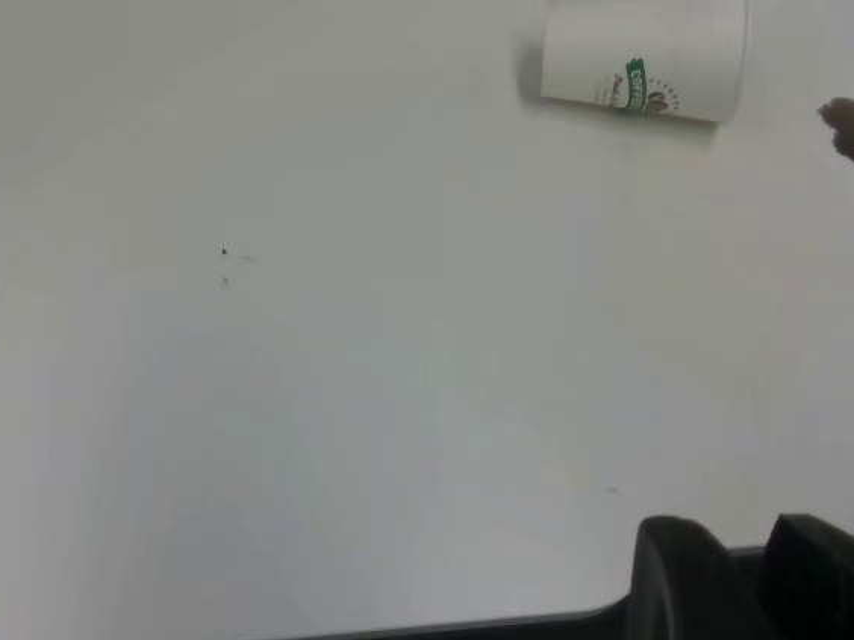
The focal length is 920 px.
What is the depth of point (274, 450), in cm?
50.8
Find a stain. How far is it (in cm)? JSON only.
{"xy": [833, 112], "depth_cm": 62.6}
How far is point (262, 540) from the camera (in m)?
0.484
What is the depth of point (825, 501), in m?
0.500
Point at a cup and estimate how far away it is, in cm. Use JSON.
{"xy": [659, 56], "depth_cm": 57.4}
